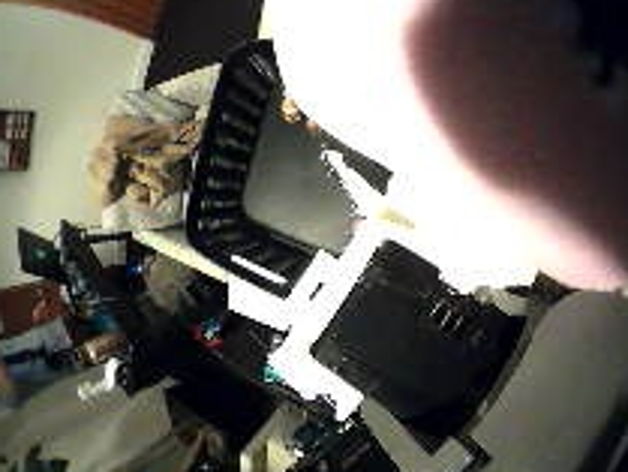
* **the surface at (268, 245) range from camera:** 448 millimeters.
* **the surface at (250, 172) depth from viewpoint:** 447 millimeters.
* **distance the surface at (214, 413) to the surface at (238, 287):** 1256 millimeters.
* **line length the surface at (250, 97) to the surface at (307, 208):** 243 millimeters.
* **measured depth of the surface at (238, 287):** 498 millimeters.
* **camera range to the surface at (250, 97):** 381 millimeters.
